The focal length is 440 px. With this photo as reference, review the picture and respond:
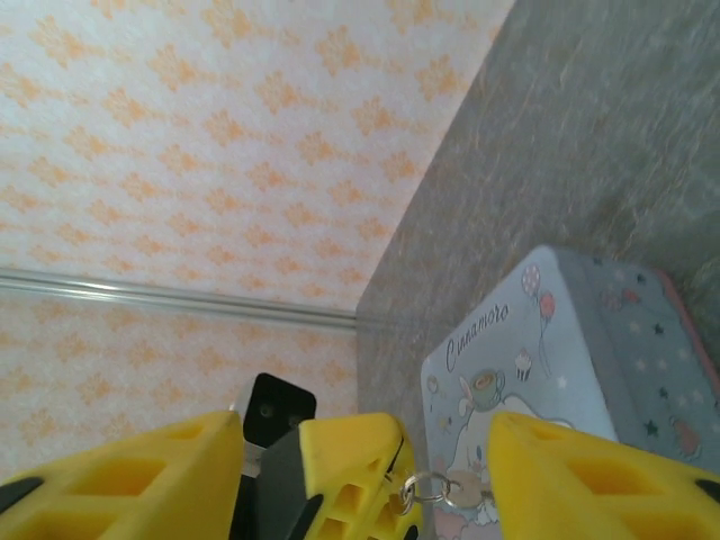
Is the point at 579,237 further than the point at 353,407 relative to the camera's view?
No

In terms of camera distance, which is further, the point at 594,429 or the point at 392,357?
the point at 392,357

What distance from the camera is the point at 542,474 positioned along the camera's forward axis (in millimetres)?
66

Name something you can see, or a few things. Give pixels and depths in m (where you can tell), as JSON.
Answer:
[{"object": "tin", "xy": [563, 338], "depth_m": 0.199}, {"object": "small metal ring", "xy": [425, 488]}, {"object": "thin grey key", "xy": [465, 494]}]

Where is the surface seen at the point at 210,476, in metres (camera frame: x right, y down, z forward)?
(-0.027, 0.037, 0.077)

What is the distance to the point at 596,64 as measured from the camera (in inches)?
12.32

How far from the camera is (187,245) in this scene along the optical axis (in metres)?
0.780

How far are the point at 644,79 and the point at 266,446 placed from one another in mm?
310

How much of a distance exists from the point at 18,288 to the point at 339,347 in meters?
0.620

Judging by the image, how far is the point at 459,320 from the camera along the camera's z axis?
46.3 centimetres

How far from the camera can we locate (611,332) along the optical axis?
0.196 metres

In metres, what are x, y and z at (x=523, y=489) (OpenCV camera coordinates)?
(0.027, 0.038, 0.074)

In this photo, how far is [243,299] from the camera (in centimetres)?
91.0

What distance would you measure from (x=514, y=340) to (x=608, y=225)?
111 millimetres

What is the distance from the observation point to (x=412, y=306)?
604 millimetres

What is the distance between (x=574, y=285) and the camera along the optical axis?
0.676 feet

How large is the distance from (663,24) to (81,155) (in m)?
0.680

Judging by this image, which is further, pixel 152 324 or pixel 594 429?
pixel 152 324
